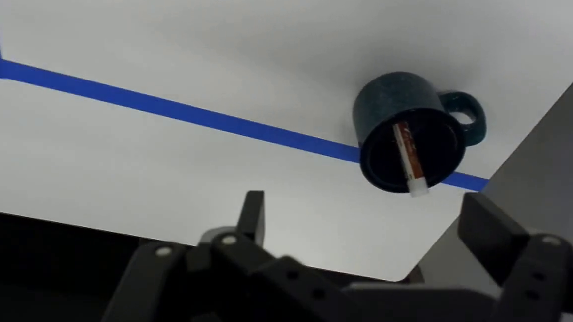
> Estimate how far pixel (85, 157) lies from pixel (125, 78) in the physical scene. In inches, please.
approx. 5.4 inches
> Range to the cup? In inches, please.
approx. 14.1 inches
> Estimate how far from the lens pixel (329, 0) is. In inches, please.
approx. 13.8 inches
